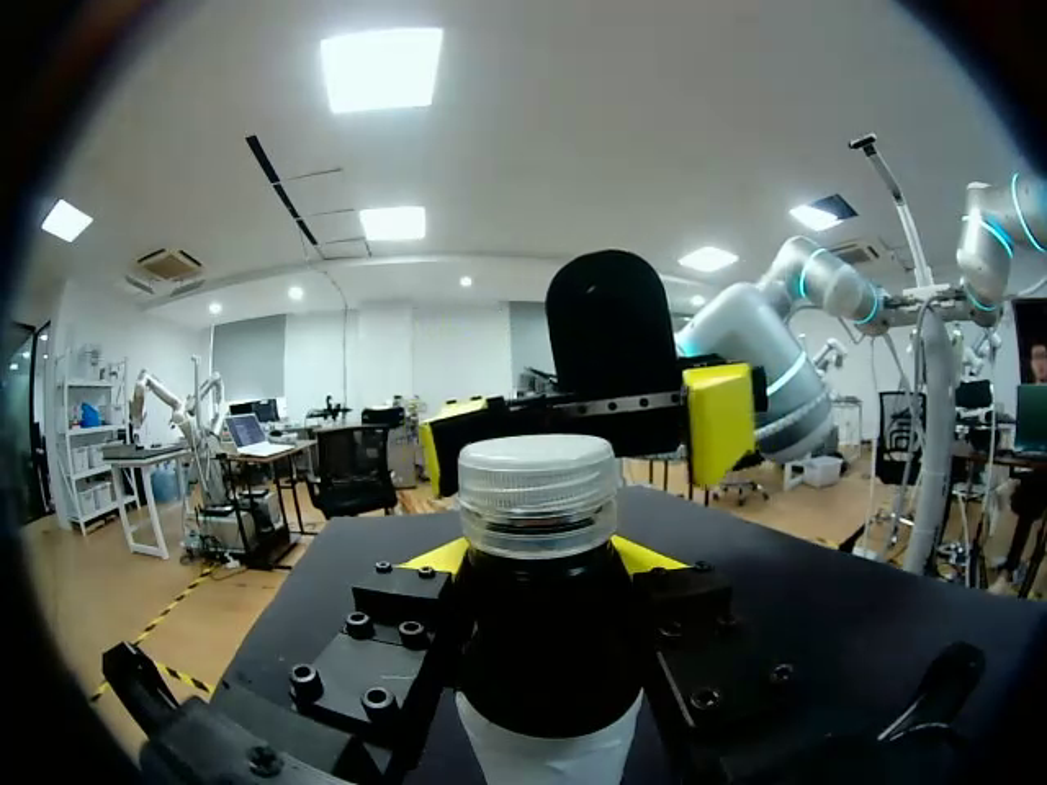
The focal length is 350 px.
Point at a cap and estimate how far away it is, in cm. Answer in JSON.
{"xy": [535, 494], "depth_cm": 7.9}
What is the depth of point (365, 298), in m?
3.501
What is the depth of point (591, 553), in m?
0.083
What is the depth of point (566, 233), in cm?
266.3
